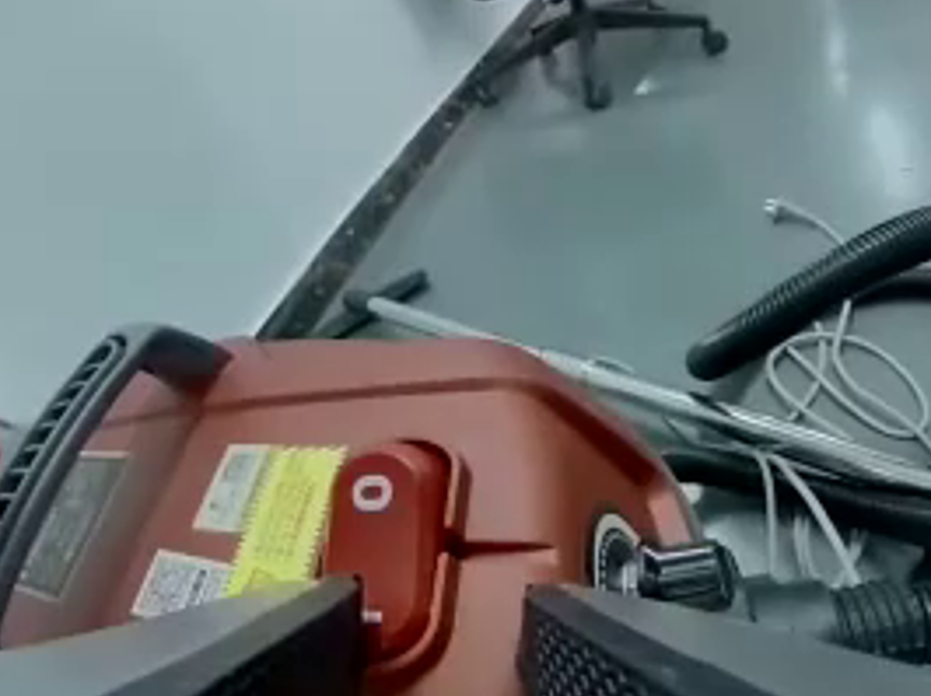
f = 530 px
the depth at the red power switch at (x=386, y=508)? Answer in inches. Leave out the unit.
4.9
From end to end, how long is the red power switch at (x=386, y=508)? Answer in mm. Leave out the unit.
51
